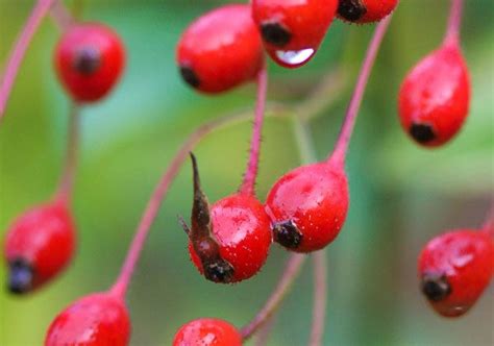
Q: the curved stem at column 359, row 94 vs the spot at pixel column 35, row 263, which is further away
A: The spot at pixel column 35, row 263
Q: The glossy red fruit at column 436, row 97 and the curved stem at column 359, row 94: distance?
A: Around 0.5 inches
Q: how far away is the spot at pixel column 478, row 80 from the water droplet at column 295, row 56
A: Around 3.3 inches
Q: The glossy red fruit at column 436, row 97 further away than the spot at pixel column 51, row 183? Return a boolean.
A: False
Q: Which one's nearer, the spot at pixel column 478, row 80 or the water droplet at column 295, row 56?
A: The water droplet at column 295, row 56
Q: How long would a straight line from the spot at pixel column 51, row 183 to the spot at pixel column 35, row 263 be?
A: Around 2.5 inches
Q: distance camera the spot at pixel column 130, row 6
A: Around 11.7 inches
